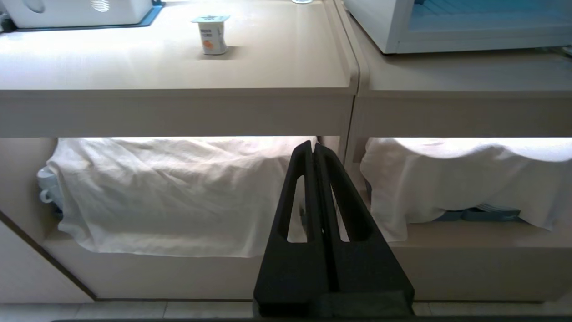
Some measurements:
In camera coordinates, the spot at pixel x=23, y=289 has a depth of 996 millimeters.
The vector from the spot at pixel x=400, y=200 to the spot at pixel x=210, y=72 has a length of 590 millimeters.
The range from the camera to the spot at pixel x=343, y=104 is 502 millimeters.
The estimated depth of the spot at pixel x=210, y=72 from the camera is 518 millimeters.
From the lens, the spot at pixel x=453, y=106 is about 494 millimeters away.
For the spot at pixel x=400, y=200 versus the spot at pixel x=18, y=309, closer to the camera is the spot at pixel x=400, y=200.
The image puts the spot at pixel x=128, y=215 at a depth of 845 millimeters.
